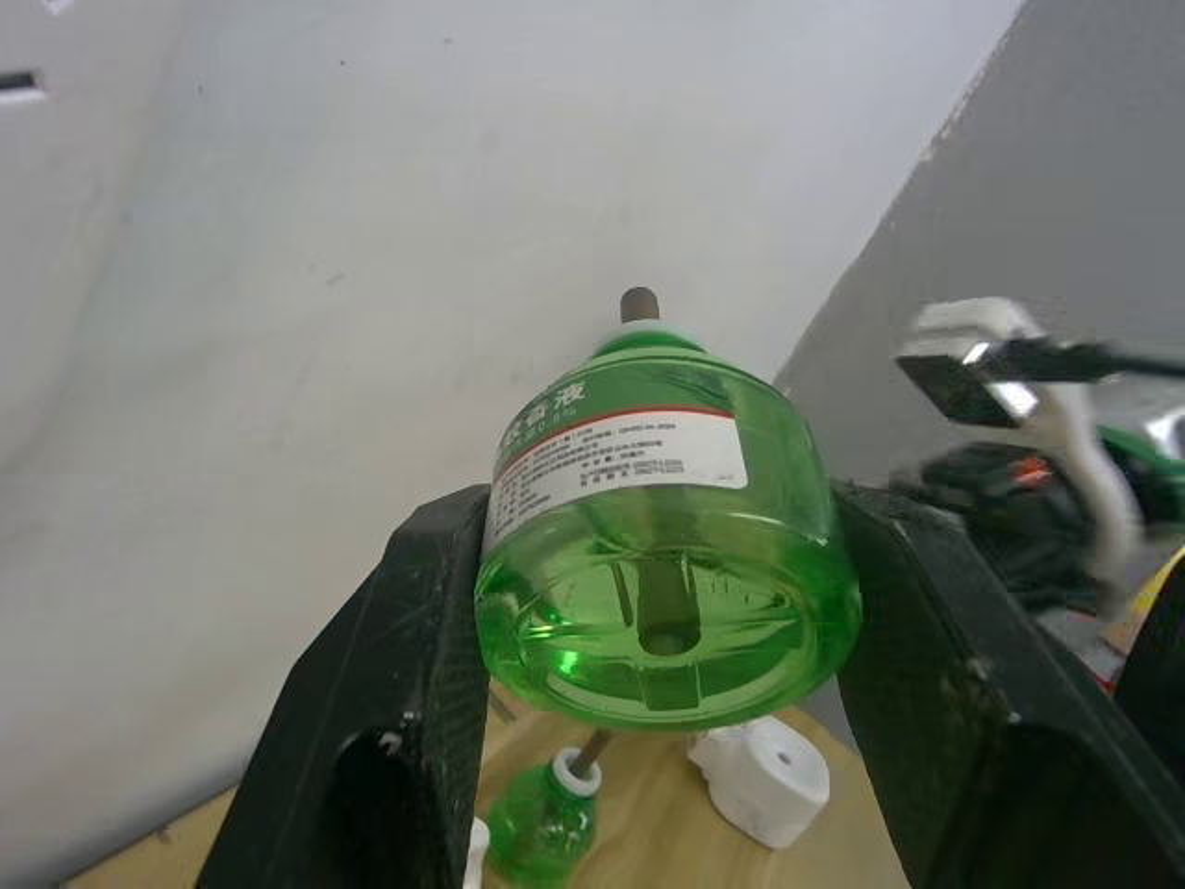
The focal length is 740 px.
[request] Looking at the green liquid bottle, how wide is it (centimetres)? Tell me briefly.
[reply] Close to 3.9 centimeters.
